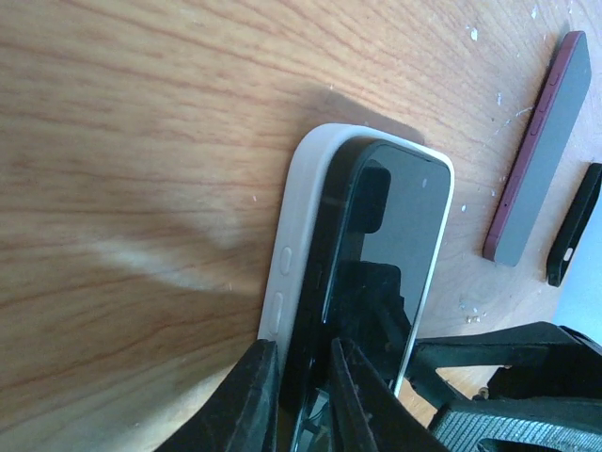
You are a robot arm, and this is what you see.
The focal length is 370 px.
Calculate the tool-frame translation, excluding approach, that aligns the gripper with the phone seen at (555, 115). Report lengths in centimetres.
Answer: Right 15.6 cm, up 4.0 cm.
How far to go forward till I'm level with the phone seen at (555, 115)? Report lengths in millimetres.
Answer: 164 mm.
